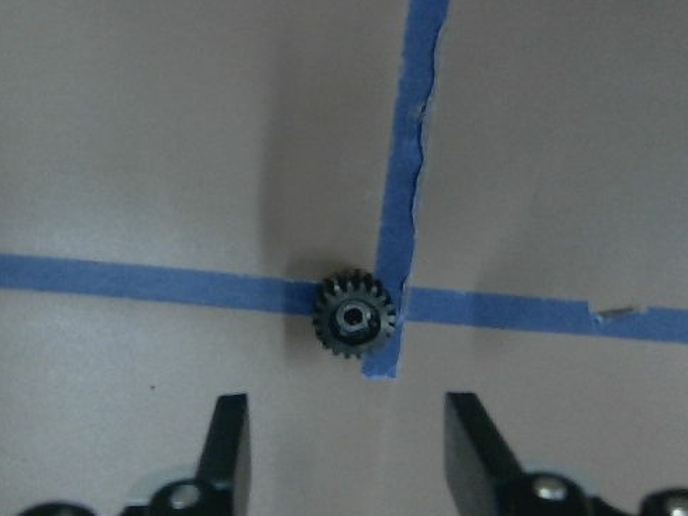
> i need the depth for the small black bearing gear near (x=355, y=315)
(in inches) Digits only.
6.9
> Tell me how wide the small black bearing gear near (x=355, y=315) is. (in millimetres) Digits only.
21
